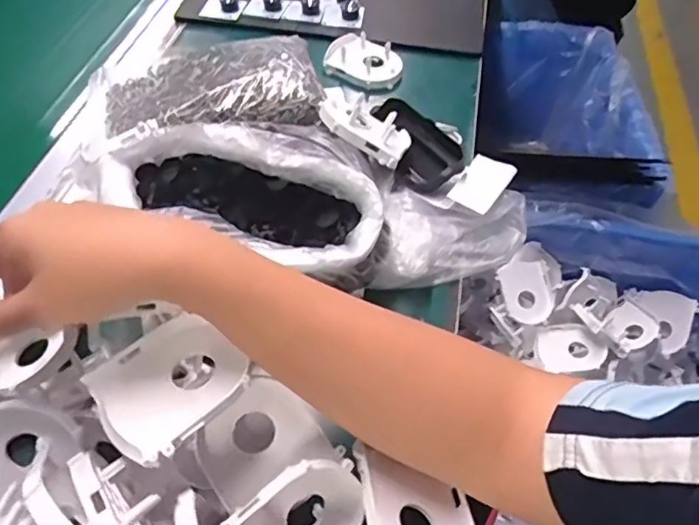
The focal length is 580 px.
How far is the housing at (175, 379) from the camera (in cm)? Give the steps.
Opposite edges: (108, 438), (219, 332)
Actual size ≈ 8.2 cm
Size in pixels = √((219 - 108)² + (438 - 332)²) = 153 px
Depth = focal length · actual size / size in pixels = 580 · 8.2 / 153 = 31.1 cm
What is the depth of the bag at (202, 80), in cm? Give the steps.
Opposite edges: (105, 96), (320, 83)
Actual size ≈ 20.9 cm
Size in pixels = √((320 - 105)² + (96 - 83)²) = 215 px
Depth = focal length · actual size / size in pixels = 580 · 20.9 / 215 = 56.4 cm
